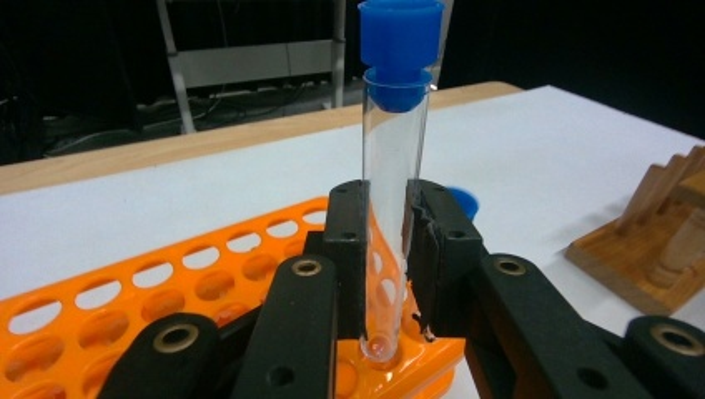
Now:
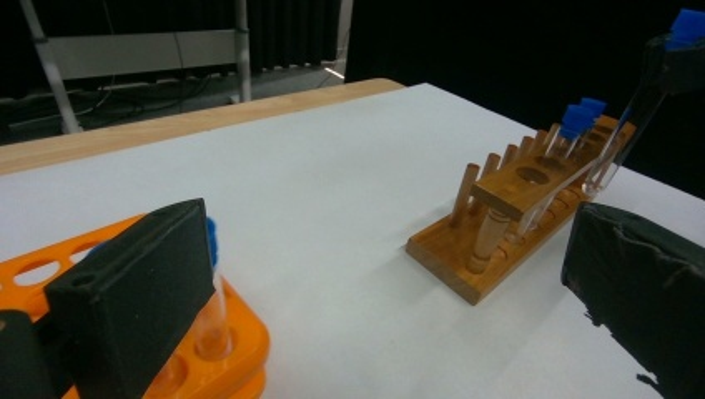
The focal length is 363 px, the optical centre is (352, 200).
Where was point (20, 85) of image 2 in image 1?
[152, 94]
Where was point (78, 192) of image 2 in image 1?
[239, 178]
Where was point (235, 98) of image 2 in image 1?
[327, 105]
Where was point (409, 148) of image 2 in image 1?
[545, 151]
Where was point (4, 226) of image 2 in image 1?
[187, 204]
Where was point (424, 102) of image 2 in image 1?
[551, 104]
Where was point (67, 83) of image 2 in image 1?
[188, 91]
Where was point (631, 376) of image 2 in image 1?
out of view
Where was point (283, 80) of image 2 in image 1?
hidden
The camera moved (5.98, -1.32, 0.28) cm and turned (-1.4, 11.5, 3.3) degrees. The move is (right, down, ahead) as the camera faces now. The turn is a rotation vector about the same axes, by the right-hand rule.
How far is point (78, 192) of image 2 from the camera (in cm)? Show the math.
Match in image 1: (239, 178)
Lens distortion: small
With the camera's turn undone = (239, 178) rotated by (1.4, -11.5, -3.3) degrees = (151, 176)
Shift in x = 151 - 78 = 73 px
Pixels from centre = 151 - 352 = -201 px
Depth = (focal length * move right - pixels from centre * move ahead) / shift = (363 * 5.98 - (-201) * 0.28) / 73 = (2170.74 - (-56.28)) / 73 = 2227.02 / 73 = 30.5 cm
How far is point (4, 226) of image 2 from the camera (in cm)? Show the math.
Match in image 1: (187, 204)
Lens distortion: small
With the camera's turn undone = (187, 204) rotated by (1.4, -11.5, -3.3) degrees = (89, 208)
Shift in x = 89 - 4 = 85 px
Pixels from centre = 89 - 352 = -263 px
Depth = (focal length * move right - pixels from centre * move ahead) / shift = (363 * 5.98 - (-263) * 0.28) / 85 = (2170.74 - (-73.64)) / 85 = 2244.38 / 85 = 26.4 cm
